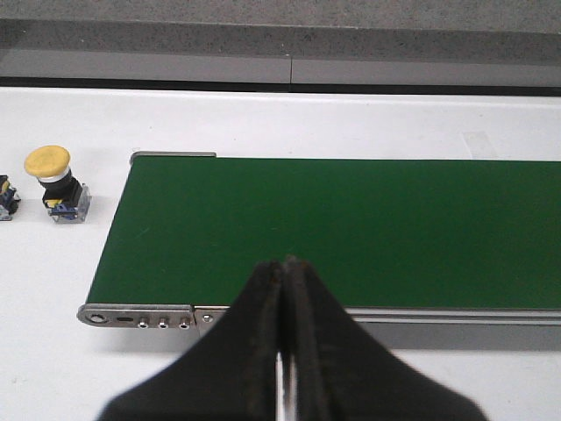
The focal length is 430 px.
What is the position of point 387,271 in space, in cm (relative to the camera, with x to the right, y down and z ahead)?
(8.0, 6.1, 32.5)

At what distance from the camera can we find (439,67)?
55.5cm

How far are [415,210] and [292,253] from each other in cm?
11.4

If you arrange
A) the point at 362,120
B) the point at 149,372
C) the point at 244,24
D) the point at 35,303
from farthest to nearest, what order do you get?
the point at 362,120 → the point at 244,24 → the point at 35,303 → the point at 149,372

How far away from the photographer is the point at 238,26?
51.1 centimetres

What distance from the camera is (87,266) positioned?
0.403 m

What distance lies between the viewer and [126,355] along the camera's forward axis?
34.8cm

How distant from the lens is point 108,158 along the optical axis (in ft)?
1.627

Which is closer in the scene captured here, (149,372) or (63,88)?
(149,372)

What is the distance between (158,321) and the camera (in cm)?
30.7

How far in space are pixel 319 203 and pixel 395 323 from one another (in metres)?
0.113

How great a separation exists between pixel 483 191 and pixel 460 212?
0.036 m

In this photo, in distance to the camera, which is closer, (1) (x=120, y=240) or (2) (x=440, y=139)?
(1) (x=120, y=240)

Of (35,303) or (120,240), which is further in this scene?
(35,303)

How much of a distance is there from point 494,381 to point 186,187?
296 millimetres

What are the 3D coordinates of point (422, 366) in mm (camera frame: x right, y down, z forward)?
(113, 140, 347)

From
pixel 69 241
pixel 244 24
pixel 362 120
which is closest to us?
pixel 69 241

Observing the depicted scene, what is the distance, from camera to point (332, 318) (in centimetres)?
8.2

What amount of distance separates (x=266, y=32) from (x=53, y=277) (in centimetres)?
35.0

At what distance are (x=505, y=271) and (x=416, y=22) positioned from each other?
328mm

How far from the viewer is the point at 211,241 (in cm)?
34.2

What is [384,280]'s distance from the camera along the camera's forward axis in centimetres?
32.0

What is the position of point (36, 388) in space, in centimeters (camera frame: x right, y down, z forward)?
(-18.6, 15.1, 32.9)
